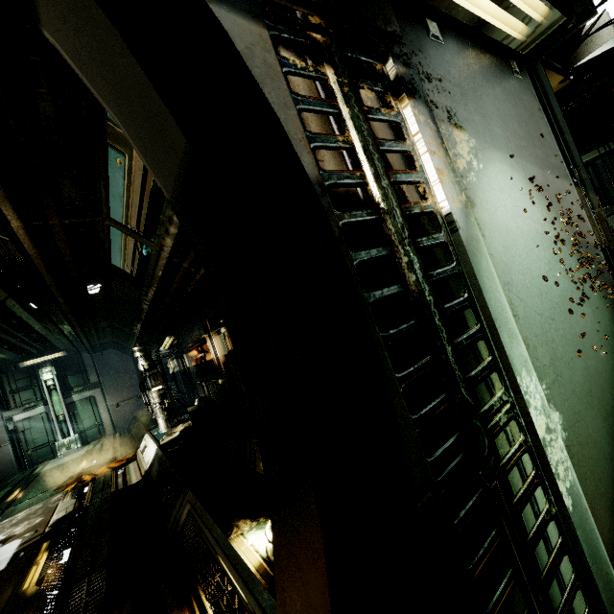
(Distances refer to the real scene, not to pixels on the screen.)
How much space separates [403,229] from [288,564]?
1007 mm

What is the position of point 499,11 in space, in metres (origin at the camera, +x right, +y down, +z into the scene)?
(1.06, -1.63, 1.69)

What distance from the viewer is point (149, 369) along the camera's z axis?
786 cm

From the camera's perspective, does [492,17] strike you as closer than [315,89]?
No

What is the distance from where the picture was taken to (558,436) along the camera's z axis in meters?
1.20

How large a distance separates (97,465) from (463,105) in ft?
36.8

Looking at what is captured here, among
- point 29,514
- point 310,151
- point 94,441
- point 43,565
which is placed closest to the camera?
point 310,151

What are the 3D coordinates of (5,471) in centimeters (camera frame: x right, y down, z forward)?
(-1262, 688, 1284)

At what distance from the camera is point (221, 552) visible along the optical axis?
2.49m

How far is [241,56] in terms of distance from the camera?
79 cm

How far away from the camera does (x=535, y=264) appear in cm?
153

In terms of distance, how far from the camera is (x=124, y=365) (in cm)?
1589

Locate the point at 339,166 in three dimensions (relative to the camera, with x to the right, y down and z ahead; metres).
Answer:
(0.10, -0.44, 0.95)

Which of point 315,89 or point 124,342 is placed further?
point 124,342

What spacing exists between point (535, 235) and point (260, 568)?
263cm

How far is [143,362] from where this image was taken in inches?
326

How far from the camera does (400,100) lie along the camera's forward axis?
4.01 ft

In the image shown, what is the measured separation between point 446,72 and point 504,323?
127cm

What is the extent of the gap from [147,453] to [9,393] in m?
10.9

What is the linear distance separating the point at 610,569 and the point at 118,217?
22.6 feet

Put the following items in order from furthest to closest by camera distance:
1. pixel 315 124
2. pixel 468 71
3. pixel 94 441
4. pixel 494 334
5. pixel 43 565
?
pixel 94 441 → pixel 43 565 → pixel 468 71 → pixel 494 334 → pixel 315 124

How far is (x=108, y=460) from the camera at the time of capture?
29.4 ft

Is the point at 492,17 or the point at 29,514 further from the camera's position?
the point at 29,514
